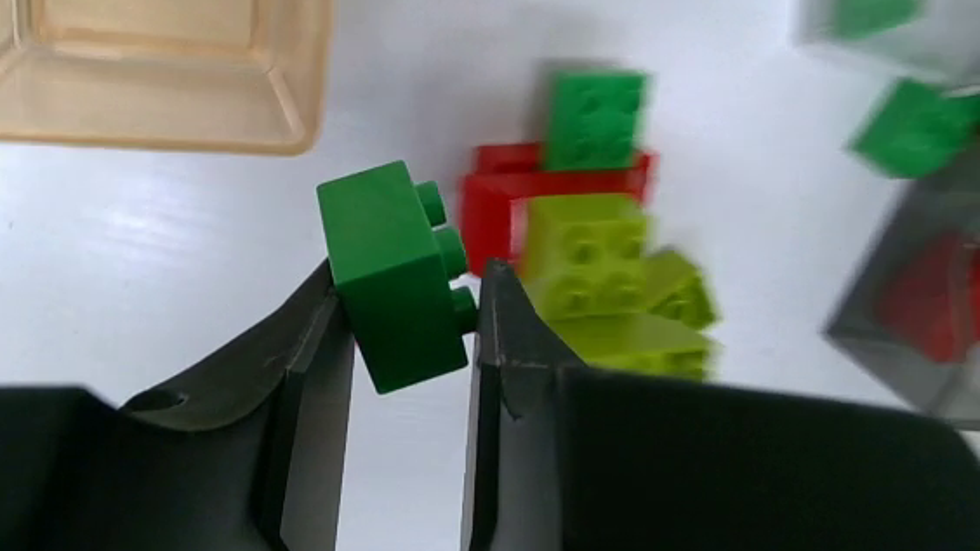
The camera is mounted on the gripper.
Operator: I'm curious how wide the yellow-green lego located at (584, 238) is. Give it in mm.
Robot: 35 mm.
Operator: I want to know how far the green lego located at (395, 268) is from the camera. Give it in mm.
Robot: 126 mm.
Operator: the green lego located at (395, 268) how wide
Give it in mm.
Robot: 25 mm.
